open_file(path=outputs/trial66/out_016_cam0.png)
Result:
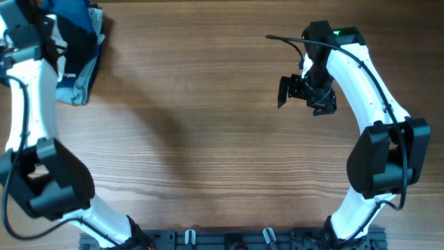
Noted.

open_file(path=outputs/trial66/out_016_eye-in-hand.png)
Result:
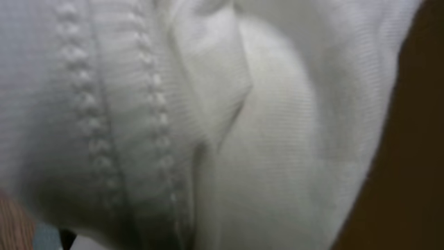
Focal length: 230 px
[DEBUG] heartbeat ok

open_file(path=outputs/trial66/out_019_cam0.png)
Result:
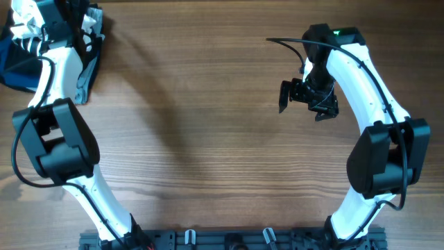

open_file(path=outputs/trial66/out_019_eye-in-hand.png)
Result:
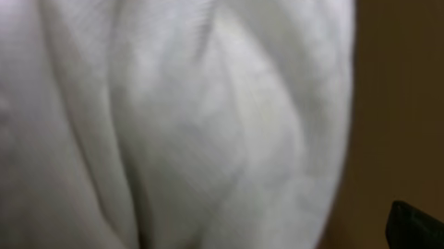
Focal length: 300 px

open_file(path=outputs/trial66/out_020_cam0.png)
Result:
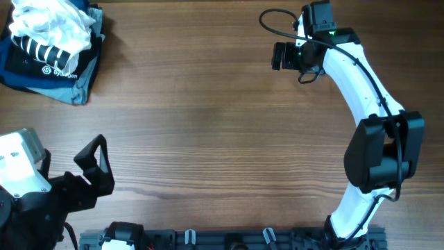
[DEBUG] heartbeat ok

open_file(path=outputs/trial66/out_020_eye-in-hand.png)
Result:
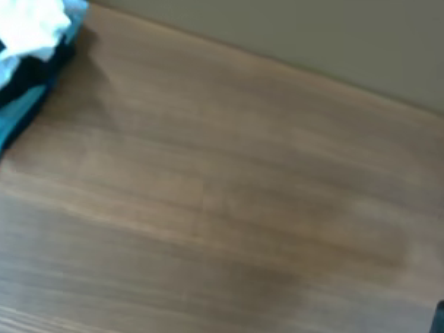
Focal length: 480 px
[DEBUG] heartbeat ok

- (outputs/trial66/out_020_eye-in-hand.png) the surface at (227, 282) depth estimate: 57 centimeters
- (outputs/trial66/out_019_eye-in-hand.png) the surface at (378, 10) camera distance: 20 centimeters
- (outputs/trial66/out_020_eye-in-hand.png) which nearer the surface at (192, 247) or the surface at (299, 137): The surface at (192, 247)
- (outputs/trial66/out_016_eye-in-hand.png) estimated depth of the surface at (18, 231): 23 centimeters
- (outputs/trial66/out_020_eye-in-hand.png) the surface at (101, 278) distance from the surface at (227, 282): 15 centimeters
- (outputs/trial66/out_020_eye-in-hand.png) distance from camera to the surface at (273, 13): 75 centimeters
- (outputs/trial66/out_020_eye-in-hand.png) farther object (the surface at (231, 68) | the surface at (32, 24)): The surface at (231, 68)
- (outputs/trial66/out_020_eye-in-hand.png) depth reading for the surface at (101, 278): 53 centimeters
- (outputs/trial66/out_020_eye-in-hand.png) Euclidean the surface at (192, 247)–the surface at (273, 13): 40 centimeters
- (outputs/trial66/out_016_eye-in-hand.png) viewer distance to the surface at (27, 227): 24 centimeters
